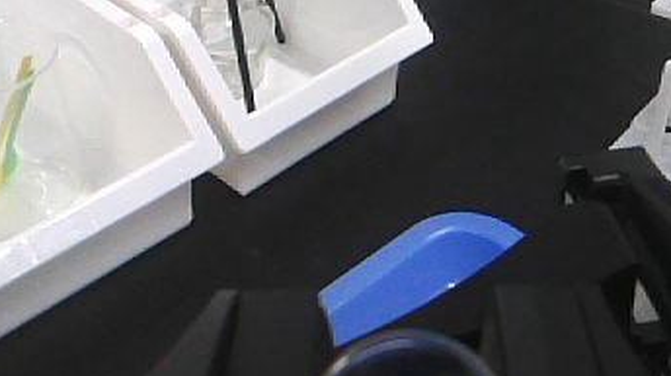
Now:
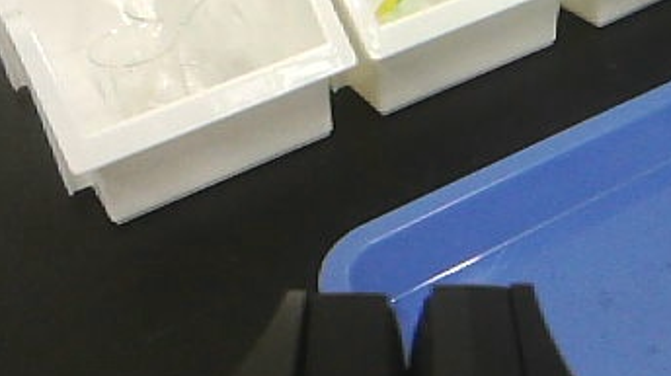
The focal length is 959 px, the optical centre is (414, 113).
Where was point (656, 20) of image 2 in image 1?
[304, 183]
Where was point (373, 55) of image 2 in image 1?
out of view
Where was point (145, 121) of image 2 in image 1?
out of view
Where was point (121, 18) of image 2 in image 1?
out of view
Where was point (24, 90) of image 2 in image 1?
out of view
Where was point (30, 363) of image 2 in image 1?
out of view
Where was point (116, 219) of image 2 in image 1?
out of view
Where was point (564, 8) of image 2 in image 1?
[206, 170]
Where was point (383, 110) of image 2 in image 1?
out of view
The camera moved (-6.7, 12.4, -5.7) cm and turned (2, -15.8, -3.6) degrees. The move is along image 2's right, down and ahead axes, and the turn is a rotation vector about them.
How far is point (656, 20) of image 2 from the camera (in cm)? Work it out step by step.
Match in image 1: (304, 183)
Lens distortion: small
Corrected for the turn = (304, 183) rotated by (-2, 15.8, 3.6) degrees = (565, 219)
Parallax in y = 219 − 20 = 199 px
Pixels from centre = 219 − 113 = 106 px
Depth = (focal length × move down − pixels from centre × move ahead) / parallax = (959 × 12.4 − 106 × (-5.7)) / 199 = (11891.6 − (-604.2)) / 199 = 12495.8 / 199 = 62.8 cm
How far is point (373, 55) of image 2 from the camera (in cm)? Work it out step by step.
Match in image 1: out of view, so can't triangulate
Depth ≈ 51.1 cm
